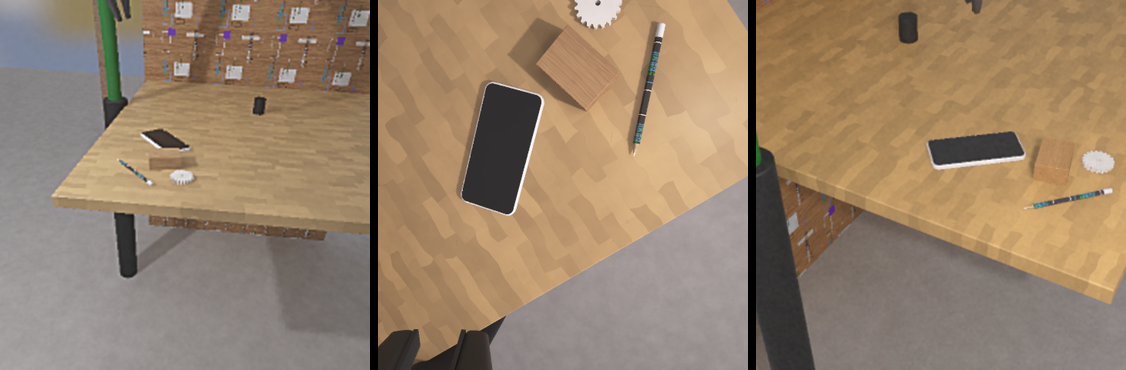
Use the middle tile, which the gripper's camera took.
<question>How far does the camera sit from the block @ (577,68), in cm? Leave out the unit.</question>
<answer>36.1</answer>
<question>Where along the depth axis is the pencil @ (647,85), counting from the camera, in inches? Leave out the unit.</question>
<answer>14.9</answer>
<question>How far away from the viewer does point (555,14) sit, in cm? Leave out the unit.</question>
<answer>38.7</answer>
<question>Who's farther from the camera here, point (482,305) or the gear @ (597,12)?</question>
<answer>point (482,305)</answer>
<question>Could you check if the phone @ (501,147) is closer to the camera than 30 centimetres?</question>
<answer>no</answer>
